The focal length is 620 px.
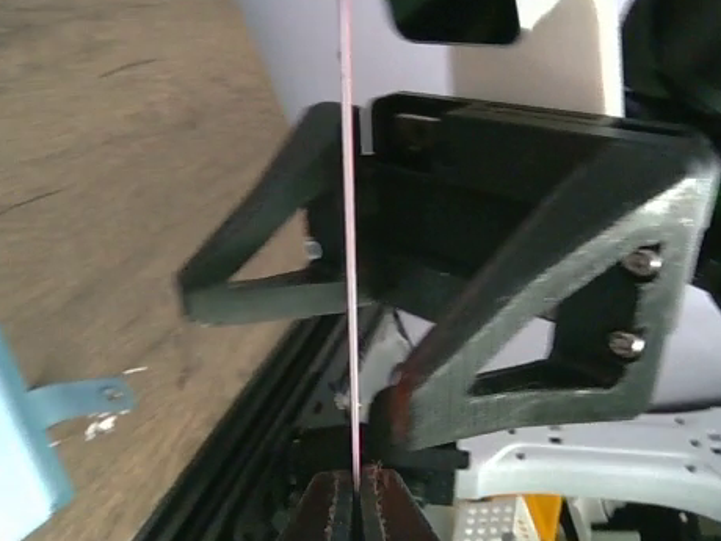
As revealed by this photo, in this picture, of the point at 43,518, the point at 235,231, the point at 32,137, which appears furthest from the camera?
the point at 32,137

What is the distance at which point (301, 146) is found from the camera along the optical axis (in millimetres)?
174

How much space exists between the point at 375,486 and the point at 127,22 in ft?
1.54

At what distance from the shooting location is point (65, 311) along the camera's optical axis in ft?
1.16

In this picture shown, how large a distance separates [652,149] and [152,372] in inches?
13.82

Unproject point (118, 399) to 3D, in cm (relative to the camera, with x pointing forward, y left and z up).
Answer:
(32.0, 12.8, -6.8)

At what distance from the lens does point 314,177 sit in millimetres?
171

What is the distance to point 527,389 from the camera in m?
0.13

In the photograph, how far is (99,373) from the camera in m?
0.36

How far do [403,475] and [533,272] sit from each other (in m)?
0.34

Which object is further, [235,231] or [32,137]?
[32,137]

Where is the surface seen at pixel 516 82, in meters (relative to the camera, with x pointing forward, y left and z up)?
(0.168, -0.042, 0.051)

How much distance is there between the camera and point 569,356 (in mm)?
149

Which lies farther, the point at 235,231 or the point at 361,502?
the point at 235,231

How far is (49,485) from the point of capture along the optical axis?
305 mm

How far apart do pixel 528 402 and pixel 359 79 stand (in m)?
0.59

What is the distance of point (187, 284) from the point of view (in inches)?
5.89

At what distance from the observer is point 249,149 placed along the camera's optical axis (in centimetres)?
57.2

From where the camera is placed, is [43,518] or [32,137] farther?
[32,137]

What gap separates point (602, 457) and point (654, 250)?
0.32 meters

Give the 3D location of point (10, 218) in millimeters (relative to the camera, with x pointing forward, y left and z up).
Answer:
(336, 194, 29)

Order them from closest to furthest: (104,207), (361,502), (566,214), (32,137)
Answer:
(361,502) → (566,214) → (32,137) → (104,207)
